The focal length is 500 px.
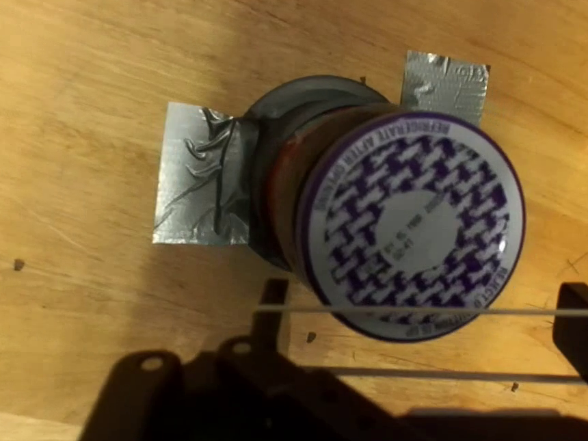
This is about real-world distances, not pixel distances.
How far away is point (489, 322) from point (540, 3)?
7.24 inches

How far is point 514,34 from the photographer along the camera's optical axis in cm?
26.9

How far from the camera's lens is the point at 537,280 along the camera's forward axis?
0.300 metres

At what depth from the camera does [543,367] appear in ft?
1.012

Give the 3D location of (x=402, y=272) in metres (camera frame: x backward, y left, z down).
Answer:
(-0.143, -0.031, 0.015)

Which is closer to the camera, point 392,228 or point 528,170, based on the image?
point 392,228

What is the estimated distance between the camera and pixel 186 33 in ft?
0.813

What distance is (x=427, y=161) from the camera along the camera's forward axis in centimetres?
13.5

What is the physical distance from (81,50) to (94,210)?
0.076 m

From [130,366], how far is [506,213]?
0.106 m

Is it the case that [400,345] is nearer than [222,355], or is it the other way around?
[222,355]

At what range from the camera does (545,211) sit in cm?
29.2

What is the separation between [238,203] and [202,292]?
5.3 cm

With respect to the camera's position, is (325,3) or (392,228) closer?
(392,228)

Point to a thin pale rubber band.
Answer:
(526, 312)

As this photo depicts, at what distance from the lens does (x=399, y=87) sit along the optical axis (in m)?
0.266

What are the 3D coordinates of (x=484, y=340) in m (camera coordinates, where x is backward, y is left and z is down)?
(-0.299, -0.117, 0.074)

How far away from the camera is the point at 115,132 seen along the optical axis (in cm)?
25.2
